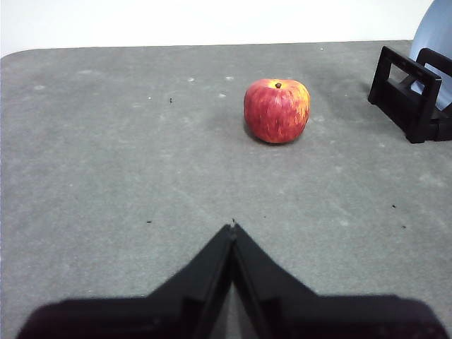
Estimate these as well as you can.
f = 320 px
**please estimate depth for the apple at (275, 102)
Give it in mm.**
Somewhere near 338 mm.

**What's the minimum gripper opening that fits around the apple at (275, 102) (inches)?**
I'd estimate 3 in.

